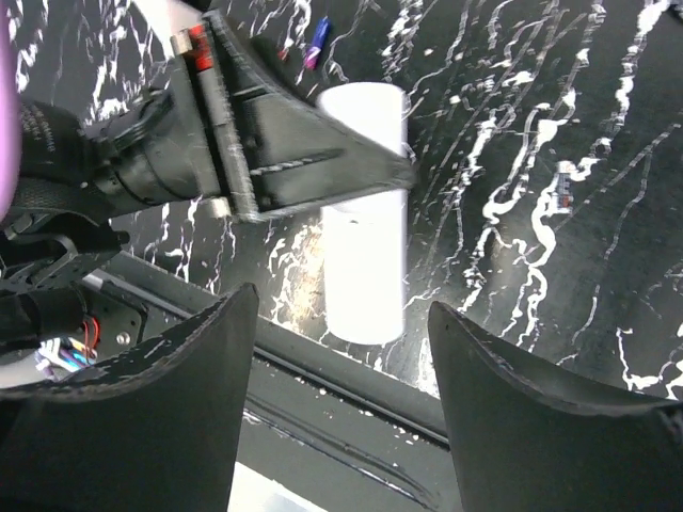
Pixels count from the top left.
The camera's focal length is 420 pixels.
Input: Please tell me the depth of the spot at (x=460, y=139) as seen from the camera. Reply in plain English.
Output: Along the camera's viewing axis, the spot at (x=460, y=139) is 36.3 cm out.
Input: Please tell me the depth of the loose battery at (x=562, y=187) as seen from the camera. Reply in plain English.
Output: Along the camera's viewing axis, the loose battery at (x=562, y=187) is 34.2 cm out.
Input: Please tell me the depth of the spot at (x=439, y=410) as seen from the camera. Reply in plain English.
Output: Along the camera's viewing axis, the spot at (x=439, y=410) is 39.1 cm out.
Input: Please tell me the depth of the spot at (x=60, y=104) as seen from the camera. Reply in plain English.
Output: Along the camera's viewing axis, the spot at (x=60, y=104) is 48.1 cm out.
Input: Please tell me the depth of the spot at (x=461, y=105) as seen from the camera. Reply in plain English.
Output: Along the camera's viewing axis, the spot at (x=461, y=105) is 36.1 cm out.
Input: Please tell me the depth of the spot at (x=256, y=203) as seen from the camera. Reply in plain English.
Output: Along the camera's viewing axis, the spot at (x=256, y=203) is 20.5 cm out.
